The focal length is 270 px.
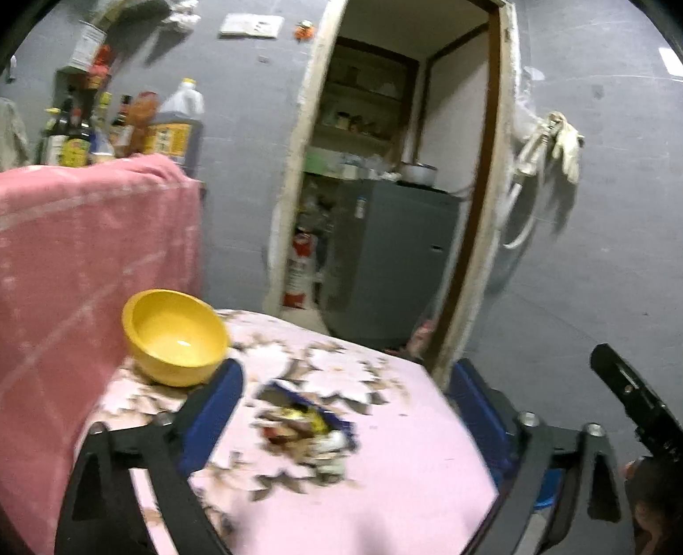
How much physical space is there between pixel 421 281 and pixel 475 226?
44.5 cm

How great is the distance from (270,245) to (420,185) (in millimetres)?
887

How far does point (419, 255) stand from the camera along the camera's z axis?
4.157 feet

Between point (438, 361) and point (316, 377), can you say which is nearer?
point (316, 377)

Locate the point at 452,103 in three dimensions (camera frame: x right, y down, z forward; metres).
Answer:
(0.695, -1.113, 1.358)

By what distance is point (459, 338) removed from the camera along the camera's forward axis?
1.007 meters

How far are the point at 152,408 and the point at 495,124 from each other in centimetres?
124.2

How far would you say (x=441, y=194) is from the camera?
1.205 metres

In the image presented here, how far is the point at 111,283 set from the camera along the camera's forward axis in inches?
9.29

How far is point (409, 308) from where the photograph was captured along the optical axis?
1.342 metres

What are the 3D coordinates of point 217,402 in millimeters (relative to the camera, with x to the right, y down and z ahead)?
(-44, 44, 82)

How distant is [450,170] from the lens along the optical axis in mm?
1389

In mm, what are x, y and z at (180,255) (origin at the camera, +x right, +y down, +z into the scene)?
(-317, -46, 468)

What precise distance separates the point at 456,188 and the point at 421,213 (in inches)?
13.47

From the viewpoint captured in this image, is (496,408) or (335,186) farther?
(335,186)

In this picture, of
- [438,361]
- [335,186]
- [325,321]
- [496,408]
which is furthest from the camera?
[335,186]

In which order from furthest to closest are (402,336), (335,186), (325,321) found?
(335,186) > (325,321) > (402,336)

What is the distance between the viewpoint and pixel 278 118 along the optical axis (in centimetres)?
62.6

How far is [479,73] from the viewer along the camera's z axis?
1061 millimetres

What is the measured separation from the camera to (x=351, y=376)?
1.214ft

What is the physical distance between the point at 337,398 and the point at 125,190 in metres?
0.386

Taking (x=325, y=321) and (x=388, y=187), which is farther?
(x=325, y=321)

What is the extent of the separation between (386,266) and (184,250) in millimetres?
918
